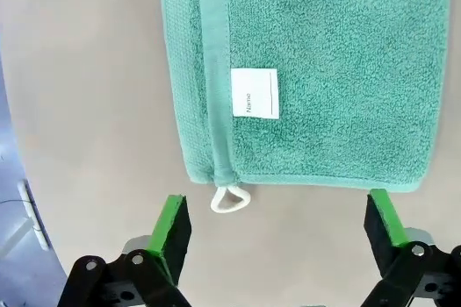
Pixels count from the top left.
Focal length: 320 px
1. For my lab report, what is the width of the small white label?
0.030 metres
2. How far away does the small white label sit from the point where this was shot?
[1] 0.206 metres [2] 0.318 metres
[1]
